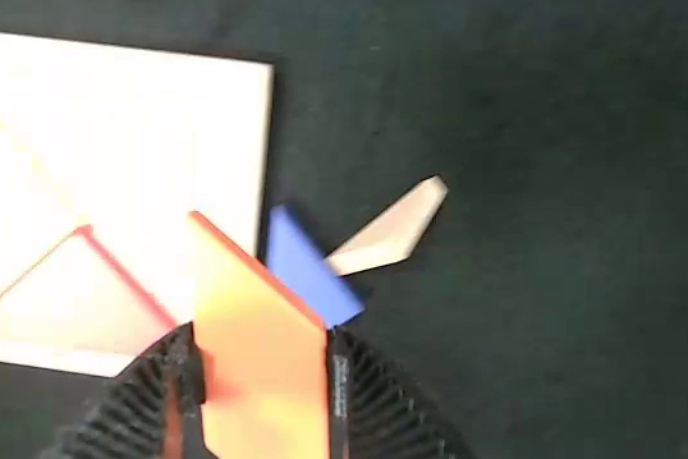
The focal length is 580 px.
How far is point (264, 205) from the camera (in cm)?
20.6
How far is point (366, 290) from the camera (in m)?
0.216
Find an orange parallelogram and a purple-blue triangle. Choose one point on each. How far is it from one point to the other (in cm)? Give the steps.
Orange parallelogram: pixel (262, 342), depth ≈ 11.9 cm
Purple-blue triangle: pixel (296, 261), depth ≈ 20.6 cm
Gap across the image ≈ 1.9 cm
Depth gap = 20.6 - 11.9 = 8.7 cm
Total distance = √(gap across the image² + depth gap²) = √(1.9² + 8.7²) = 8.9 cm
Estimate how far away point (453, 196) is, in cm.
20.0
